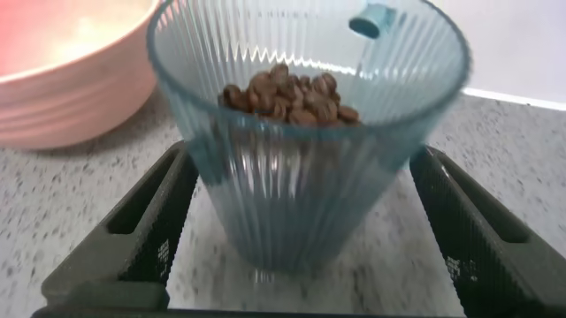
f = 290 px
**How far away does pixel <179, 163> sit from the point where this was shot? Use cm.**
That's 9.9 cm.

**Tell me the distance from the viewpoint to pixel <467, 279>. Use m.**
Approximately 0.083 m.

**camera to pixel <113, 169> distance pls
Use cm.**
It's about 17.2 cm away.

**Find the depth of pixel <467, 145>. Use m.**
Depth: 0.199 m.

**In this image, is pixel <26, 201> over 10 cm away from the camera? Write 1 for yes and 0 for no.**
1

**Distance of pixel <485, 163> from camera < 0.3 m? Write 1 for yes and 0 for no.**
1

